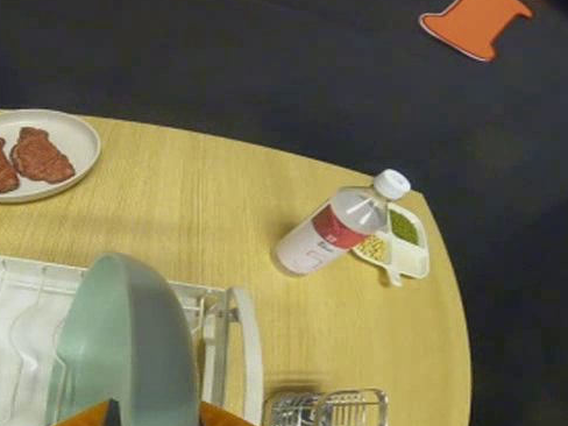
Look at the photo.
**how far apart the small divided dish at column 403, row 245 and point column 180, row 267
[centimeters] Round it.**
34

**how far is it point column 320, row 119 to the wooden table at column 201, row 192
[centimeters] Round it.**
25

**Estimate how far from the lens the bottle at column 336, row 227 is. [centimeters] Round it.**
37

